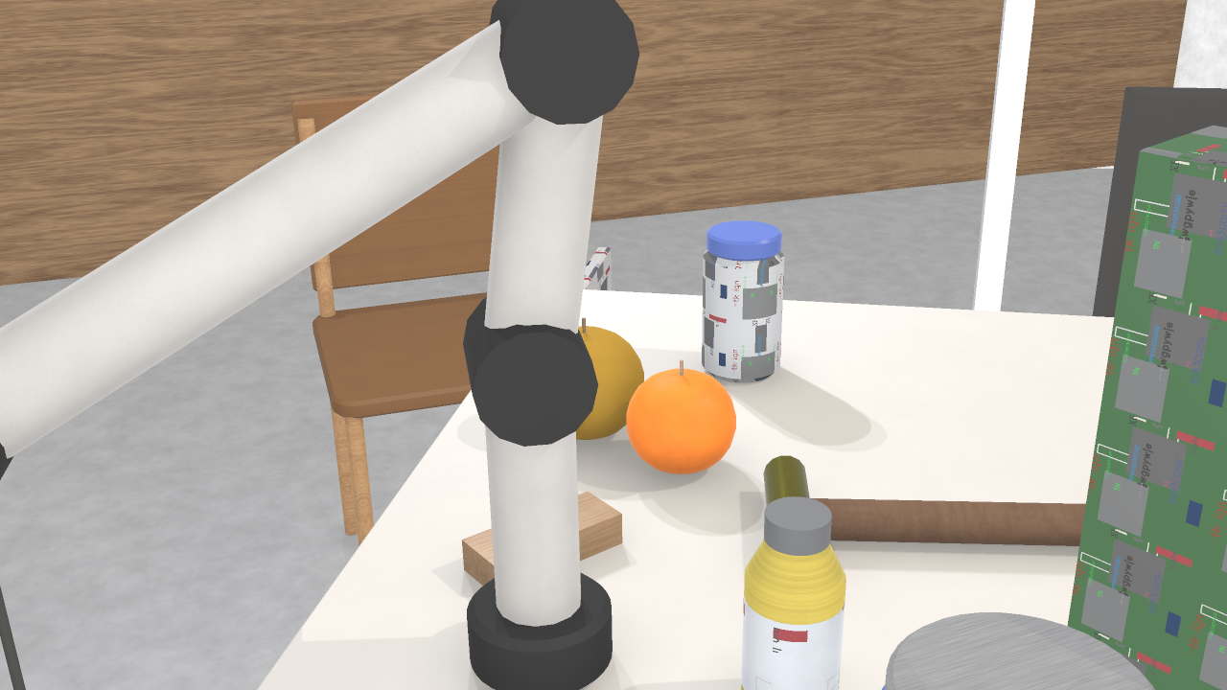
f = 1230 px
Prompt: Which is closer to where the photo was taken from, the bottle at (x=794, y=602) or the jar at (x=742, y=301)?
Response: bottle

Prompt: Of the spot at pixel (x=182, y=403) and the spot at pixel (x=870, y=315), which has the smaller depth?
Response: spot at pixel (x=870, y=315)

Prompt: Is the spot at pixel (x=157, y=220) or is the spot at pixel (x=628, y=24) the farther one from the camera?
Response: spot at pixel (x=157, y=220)

